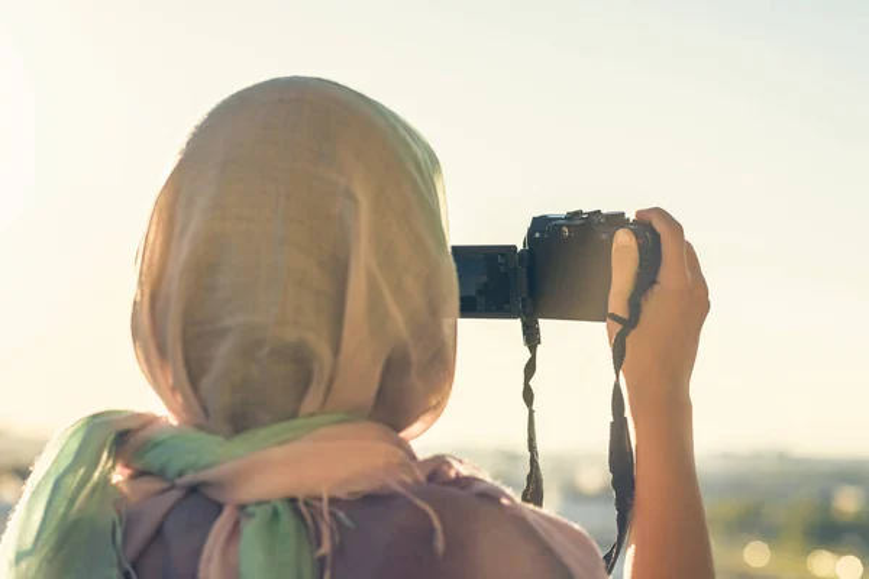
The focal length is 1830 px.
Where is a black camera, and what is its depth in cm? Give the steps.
Pixel: (552, 268)
Opposite edges: (459, 291), (659, 243)
Span in the image = √((659 - 459)² + (291 - 243)²) = 206 px
Actual span ≈ 17.8 cm
Depth = focal length · actual span / span in the image = 1830 · 17.8 / 206 = 158.1 cm
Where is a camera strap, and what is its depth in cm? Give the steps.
Pixel: (622, 437)
Opposite edges: (610, 573), (633, 296)
Span in the image = √((633 - 610)² + (573 - 296)²) = 278 px
Actual span ≈ 22.9 cm
Depth = focal length · actual span / span in the image = 1830 · 22.9 / 278 = 150.7 cm
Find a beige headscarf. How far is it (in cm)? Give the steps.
Pixel: (299, 267)
Opposite edges: (284, 420), (319, 81)
Span in the image = √((319 - 284)² + (420 - 81)²) = 341 px
Actual span ≈ 23.8 cm
Depth = focal length · actual span / span in the image = 1830 · 23.8 / 341 = 127.7 cm
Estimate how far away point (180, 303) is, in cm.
127.0
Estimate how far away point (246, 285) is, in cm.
125.9
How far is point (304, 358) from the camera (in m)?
1.255
